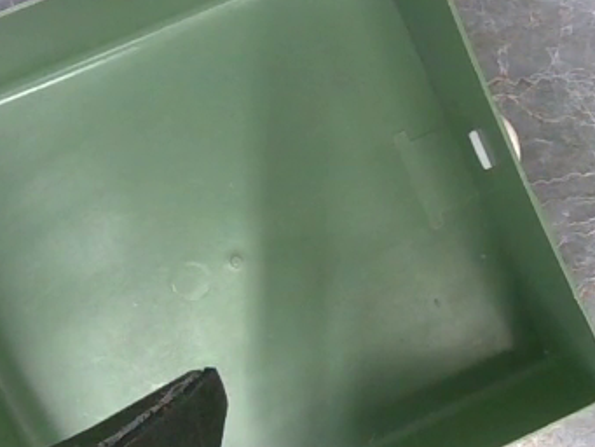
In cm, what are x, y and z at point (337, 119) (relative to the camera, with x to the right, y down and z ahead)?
(1.6, -3.9, 29.3)

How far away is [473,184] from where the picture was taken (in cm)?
29.1

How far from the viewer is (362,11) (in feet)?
0.966

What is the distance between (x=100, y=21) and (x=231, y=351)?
0.123 metres

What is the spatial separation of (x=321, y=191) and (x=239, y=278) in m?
0.045

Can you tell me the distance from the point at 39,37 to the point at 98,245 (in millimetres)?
73

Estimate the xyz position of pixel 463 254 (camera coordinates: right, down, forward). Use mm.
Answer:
(65, 12, 290)

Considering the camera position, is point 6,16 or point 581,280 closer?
point 6,16

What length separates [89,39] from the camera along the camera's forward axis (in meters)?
0.282

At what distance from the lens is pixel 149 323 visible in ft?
0.955

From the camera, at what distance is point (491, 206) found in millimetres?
279

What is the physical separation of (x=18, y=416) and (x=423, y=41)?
20.0 centimetres

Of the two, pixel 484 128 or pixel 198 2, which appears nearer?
pixel 484 128

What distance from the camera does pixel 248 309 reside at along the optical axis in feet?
0.955

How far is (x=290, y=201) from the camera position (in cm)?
29.2

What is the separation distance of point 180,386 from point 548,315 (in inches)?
6.66

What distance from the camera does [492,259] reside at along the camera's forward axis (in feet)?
0.946

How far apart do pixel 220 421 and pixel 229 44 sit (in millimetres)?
178

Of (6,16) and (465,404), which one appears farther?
(465,404)

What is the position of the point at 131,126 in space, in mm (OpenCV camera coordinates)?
(-58, -34, 294)

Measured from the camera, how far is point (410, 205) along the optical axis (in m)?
0.292
